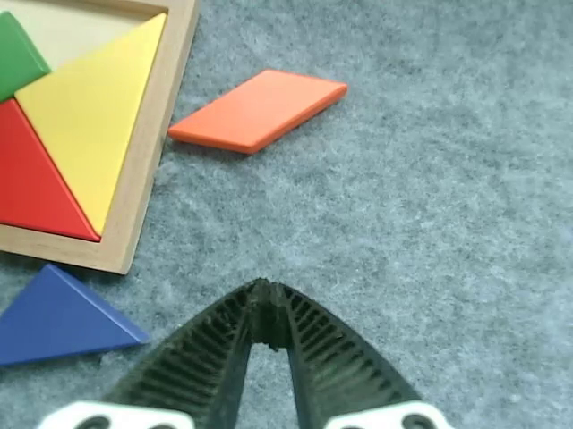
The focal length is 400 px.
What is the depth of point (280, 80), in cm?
16.5
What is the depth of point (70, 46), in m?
0.172
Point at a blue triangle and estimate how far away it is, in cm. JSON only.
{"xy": [54, 313], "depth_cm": 14.3}
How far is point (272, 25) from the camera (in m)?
0.181
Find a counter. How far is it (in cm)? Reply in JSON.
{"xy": [447, 223], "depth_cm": 16.4}
